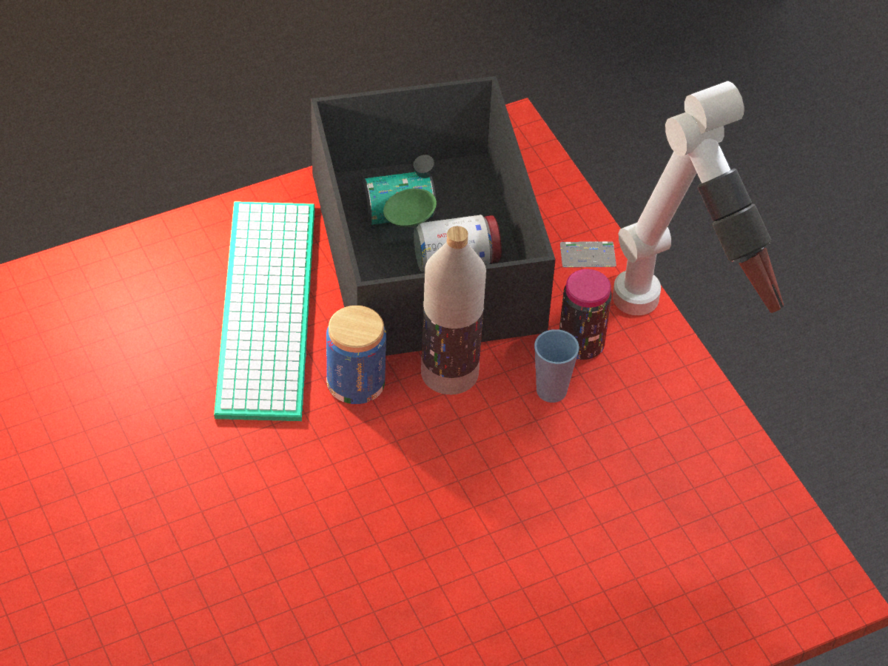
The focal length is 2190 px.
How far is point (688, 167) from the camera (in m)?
3.097
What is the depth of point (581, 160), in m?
4.643
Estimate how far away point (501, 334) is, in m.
3.372
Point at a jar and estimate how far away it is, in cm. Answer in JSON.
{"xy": [356, 354], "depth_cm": 319.9}
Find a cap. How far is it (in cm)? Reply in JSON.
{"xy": [424, 166], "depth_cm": 347.9}
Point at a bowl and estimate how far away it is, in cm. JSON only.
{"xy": [410, 207], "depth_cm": 345.9}
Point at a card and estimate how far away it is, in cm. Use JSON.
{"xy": [587, 254], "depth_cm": 350.0}
